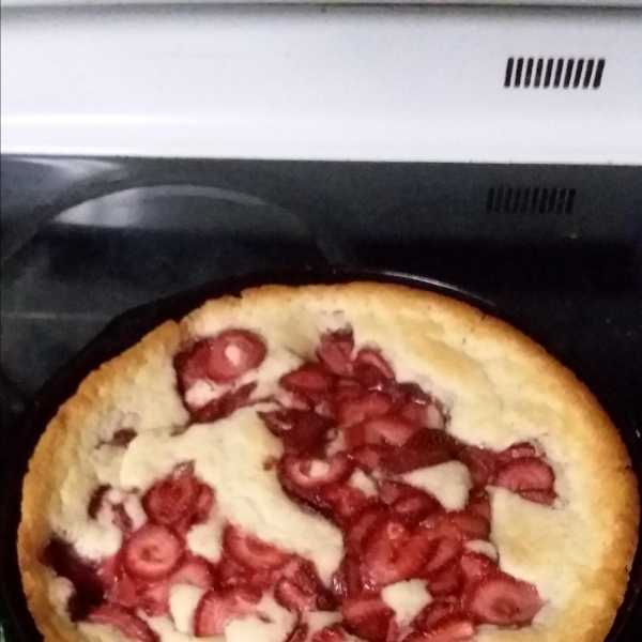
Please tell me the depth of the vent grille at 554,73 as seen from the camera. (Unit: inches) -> 40
